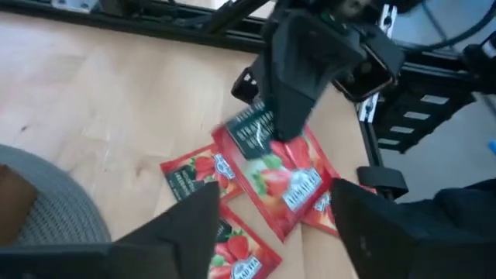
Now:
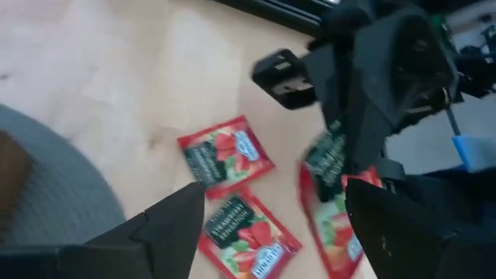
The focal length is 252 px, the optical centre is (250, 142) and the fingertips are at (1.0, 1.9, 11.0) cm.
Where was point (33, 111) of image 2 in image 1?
[44, 153]
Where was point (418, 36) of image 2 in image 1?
[309, 29]
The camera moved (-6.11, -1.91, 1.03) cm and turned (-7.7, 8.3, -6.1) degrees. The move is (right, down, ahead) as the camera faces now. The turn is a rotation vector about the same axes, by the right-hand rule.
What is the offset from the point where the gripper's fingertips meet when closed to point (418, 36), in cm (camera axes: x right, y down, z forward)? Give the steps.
Same point in image 1: (309, 29)
Lens distortion: small
With the camera's turn undone = (309, 29) rotated by (7.7, -8.3, 6.1) degrees = (288, -5)
Disparity in x = 288 − 418 = -130 px
Pixels from centre = 288 − 250 = 38 px
Depth = (focal length × move right − pixels from centre × move ahead) ÷ disparity = (252 × (-6.11) − 38 × 1.03) ÷ (-130) = (-1539.72 − 39.14) ÷ (-130) = -1578.86 ÷ (-130) = 12.1 cm
Right of the camera ≈ 8.2 cm
Down from the camera ≈ -5.2 cm
From the fingertips = (right, down, depth) − fingertips = (8.2, -5.2, 12.1) − (1.0, 1.9, 11.0) = (7.2, -7.1, 1.1) cm
Between the fingers? no
